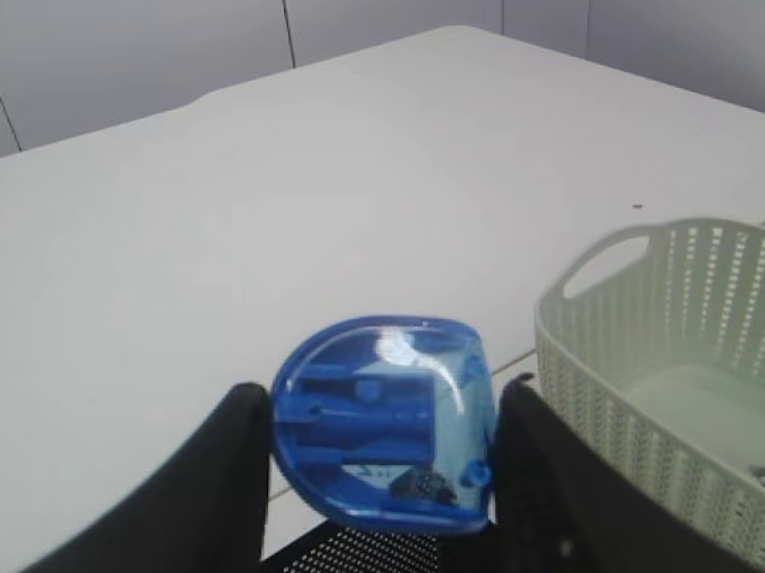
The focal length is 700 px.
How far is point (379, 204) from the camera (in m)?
0.595
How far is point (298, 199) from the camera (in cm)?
61.7
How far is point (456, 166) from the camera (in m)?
0.640
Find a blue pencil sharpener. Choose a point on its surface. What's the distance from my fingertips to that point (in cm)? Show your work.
Where the fingertips would meet: at (382, 435), depth ≈ 12.0 cm
Blue pencil sharpener: at (383, 410), depth ≈ 12.4 cm
Ahead = object depth − fingertip depth = 12.4 − 12.0 = 0.4 cm
Right of the fingertips ≈ 0.0 cm
Down from the fingertips ≈ -0.3 cm
Distance = √(ahead² + right² + down²) = √(0.4² + 0.0² + (-0.3)²) = 0.5 cm
